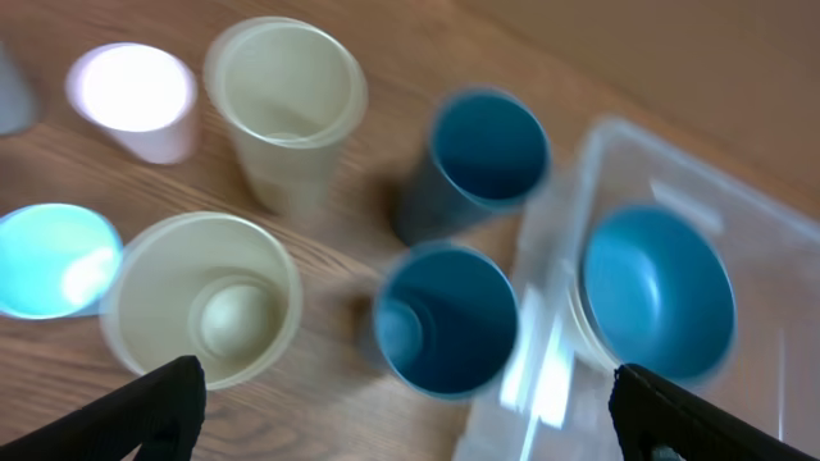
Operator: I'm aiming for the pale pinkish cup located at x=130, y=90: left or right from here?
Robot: left
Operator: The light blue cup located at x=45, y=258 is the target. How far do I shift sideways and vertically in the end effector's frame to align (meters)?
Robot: left by 0.276 m, down by 0.082 m
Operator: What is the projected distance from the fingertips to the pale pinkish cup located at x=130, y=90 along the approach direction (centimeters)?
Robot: approximately 27.4 cm
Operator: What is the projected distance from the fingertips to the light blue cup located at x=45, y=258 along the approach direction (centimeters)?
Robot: approximately 19.8 cm
